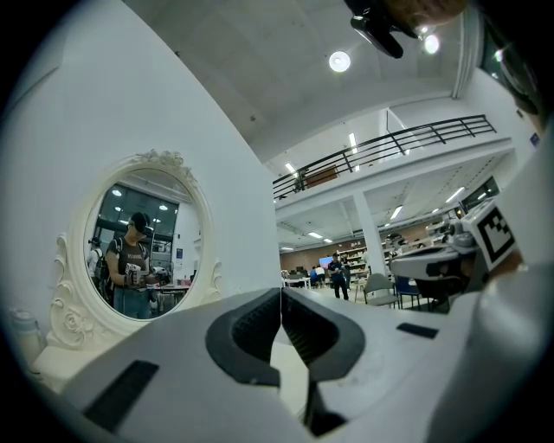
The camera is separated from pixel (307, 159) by 4629 mm.
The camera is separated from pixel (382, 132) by 3183 mm.
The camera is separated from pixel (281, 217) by 3366 mm.
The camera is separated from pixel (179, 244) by 464 mm.
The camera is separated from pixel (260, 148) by 4455 mm.
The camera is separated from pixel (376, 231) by 2106 mm.
